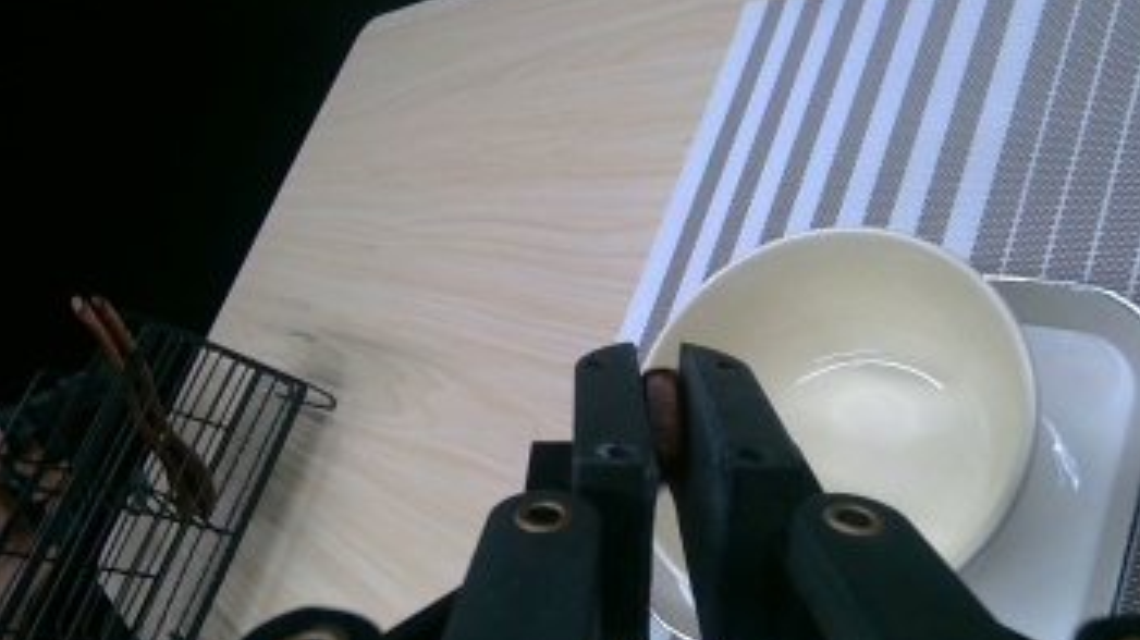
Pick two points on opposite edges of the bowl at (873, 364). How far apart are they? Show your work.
True size ~ 10.8 cm
Edges: (734, 265), (1027, 467)
Size in the image = sqrt((1027 - 734)**2 + (467 - 265)**2) = 356 px
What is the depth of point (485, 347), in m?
0.418
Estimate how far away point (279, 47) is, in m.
0.836
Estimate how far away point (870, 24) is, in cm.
33.4
